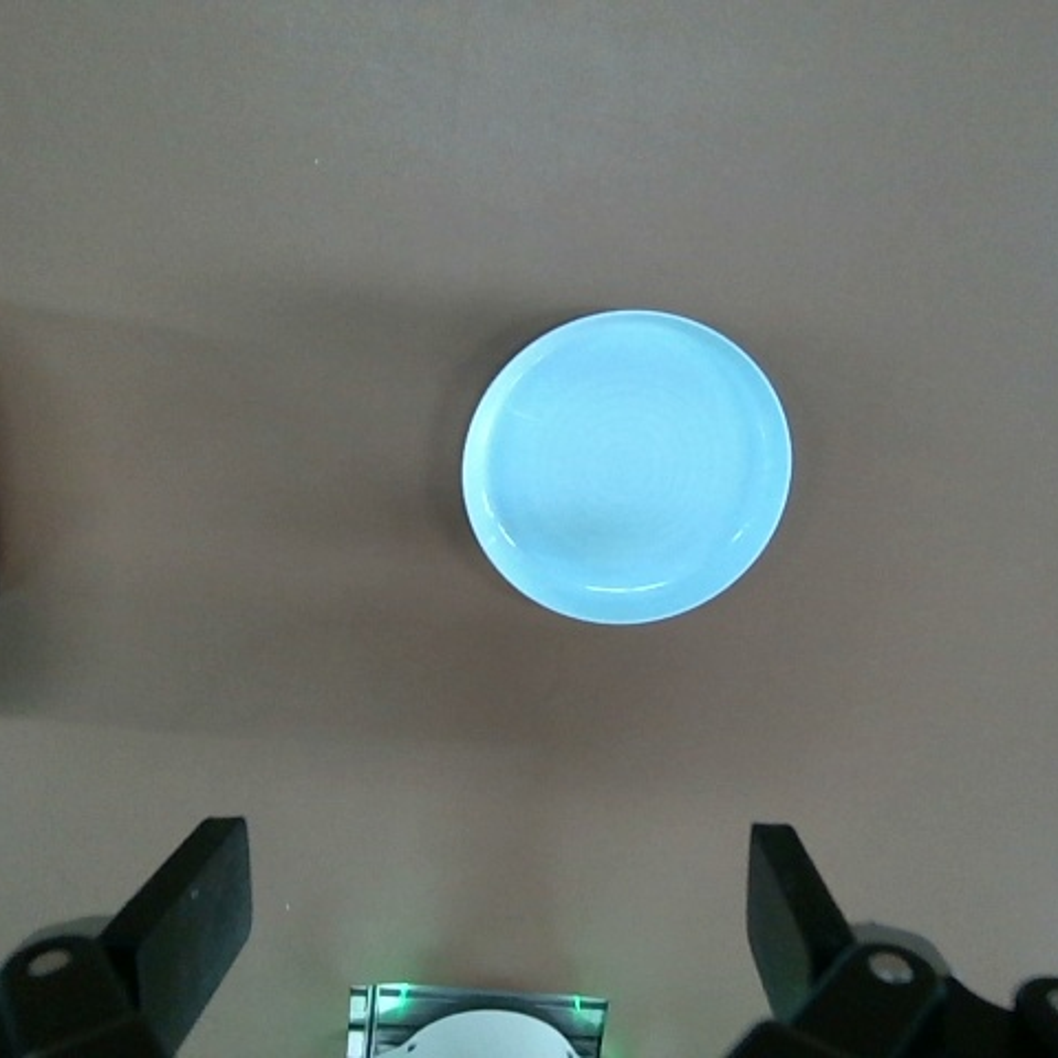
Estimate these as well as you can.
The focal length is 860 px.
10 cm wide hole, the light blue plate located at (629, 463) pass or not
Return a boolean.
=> false
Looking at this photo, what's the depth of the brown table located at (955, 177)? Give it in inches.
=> 17 in.
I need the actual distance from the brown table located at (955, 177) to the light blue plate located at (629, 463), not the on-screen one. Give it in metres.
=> ~0.23 m
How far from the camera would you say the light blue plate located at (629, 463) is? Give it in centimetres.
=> About 49 cm from the camera.
